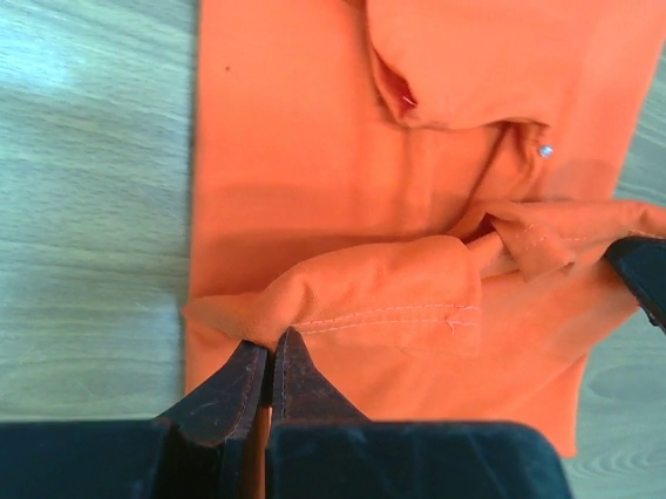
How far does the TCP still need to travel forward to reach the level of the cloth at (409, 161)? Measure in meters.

0.077

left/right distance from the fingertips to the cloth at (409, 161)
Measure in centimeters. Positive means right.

+5.4

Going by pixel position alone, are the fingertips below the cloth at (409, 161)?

yes

